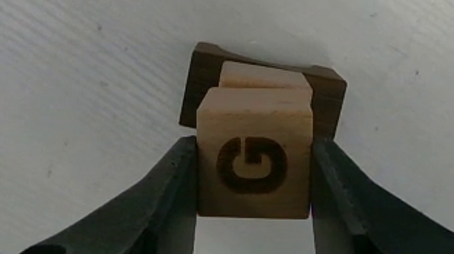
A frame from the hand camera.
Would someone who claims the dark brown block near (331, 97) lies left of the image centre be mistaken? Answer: yes
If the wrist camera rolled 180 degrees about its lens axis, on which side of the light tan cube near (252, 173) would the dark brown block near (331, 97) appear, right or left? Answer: left
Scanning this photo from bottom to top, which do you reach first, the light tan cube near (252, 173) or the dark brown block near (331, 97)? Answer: the light tan cube
